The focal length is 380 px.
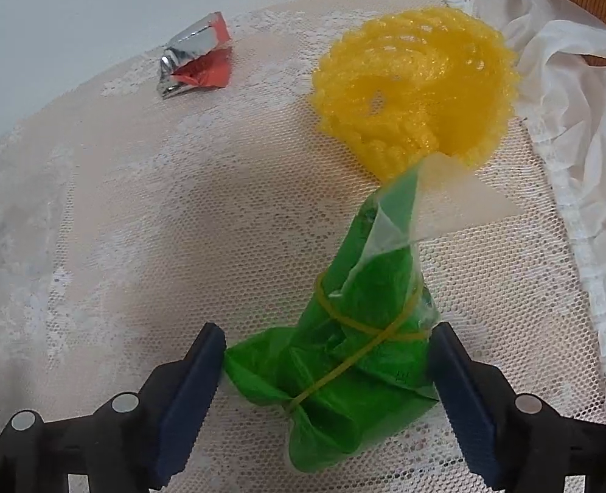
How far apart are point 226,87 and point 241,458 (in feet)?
0.67

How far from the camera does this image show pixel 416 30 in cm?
12.6

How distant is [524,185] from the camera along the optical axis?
0.499ft

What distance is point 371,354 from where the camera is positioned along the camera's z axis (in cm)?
9.9

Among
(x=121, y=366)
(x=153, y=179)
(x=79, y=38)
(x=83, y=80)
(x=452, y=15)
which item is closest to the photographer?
(x=452, y=15)

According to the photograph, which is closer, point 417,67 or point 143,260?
point 417,67

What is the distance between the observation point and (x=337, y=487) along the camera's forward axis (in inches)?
4.99

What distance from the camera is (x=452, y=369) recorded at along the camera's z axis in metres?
0.09

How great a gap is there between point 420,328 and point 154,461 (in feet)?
0.26

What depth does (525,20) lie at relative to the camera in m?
0.16

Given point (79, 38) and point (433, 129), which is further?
point (79, 38)

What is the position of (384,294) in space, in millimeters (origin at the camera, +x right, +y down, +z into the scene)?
(21, 13, 96)

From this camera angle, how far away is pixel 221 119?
0.21 meters

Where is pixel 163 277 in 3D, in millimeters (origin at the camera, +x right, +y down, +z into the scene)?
(-69, 16, 178)

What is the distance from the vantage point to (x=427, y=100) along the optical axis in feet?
0.44

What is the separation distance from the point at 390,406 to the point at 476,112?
10.8cm

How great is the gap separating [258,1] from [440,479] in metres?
0.31
